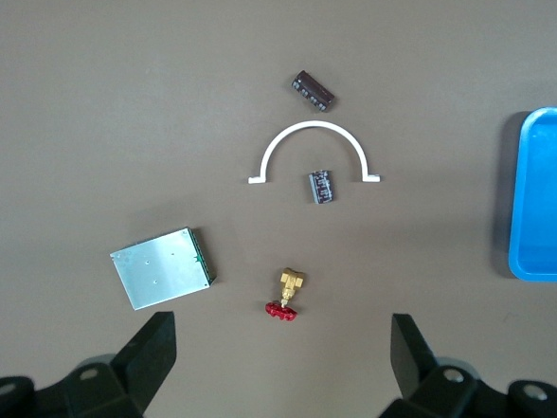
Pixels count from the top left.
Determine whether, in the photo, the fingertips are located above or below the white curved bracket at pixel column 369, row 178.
below

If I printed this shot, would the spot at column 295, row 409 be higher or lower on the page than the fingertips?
lower

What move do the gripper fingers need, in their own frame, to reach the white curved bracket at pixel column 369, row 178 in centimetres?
right by 10.5 centimeters, up by 5.2 centimeters, forward by 39.2 centimeters

